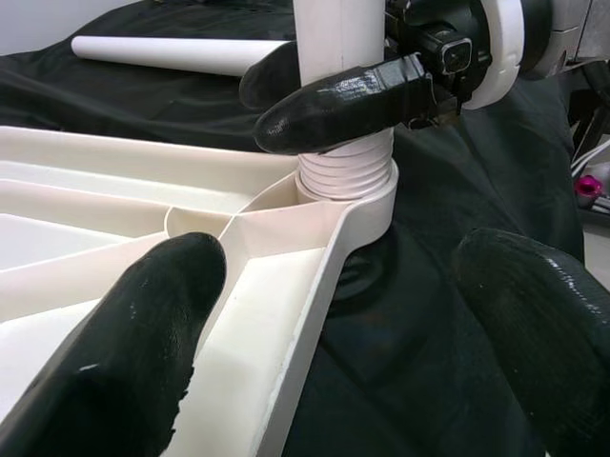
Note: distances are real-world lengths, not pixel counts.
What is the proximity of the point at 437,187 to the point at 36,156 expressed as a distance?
29.9 cm

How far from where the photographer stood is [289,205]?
21.7 cm

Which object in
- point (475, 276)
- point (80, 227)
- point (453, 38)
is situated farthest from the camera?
point (80, 227)

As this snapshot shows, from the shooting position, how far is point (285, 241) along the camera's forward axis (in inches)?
7.74

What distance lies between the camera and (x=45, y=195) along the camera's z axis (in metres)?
0.245

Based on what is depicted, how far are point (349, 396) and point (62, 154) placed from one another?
0.269 metres

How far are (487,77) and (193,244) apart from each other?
140 mm

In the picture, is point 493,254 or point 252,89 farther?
point 252,89

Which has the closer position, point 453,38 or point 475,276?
point 475,276

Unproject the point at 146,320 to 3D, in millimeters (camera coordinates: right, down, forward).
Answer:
(-26, 15, 63)

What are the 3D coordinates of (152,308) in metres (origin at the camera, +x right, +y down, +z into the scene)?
(-0.026, 0.014, 0.066)

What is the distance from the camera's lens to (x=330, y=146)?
0.522 feet

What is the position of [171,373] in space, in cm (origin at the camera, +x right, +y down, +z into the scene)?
(-2.4, 2.6, 6.7)

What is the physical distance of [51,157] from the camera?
0.957 ft

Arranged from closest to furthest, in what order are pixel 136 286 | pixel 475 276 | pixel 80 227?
pixel 136 286 → pixel 475 276 → pixel 80 227

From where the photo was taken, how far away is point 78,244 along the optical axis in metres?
0.234

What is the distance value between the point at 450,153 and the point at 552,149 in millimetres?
73

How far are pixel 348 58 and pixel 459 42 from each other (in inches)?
1.65

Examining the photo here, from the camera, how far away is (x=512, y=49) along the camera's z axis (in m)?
0.149

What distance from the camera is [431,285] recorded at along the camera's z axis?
194mm

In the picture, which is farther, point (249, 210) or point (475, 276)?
point (249, 210)

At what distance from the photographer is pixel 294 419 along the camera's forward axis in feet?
0.491

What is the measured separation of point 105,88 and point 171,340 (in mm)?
416
